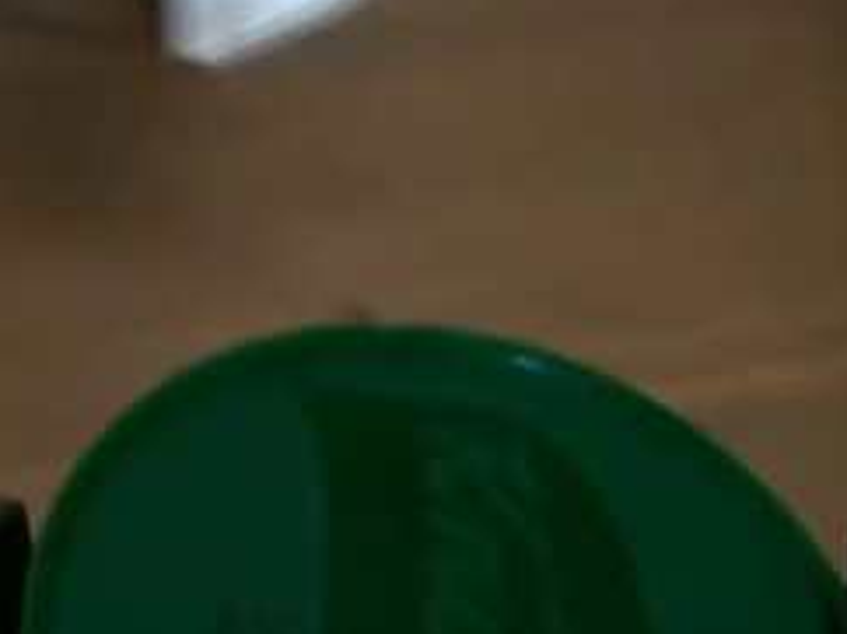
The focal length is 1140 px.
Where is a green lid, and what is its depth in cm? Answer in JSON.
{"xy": [418, 572], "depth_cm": 8.3}
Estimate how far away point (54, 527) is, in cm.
8.1
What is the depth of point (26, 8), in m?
0.464
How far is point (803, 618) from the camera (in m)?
0.085
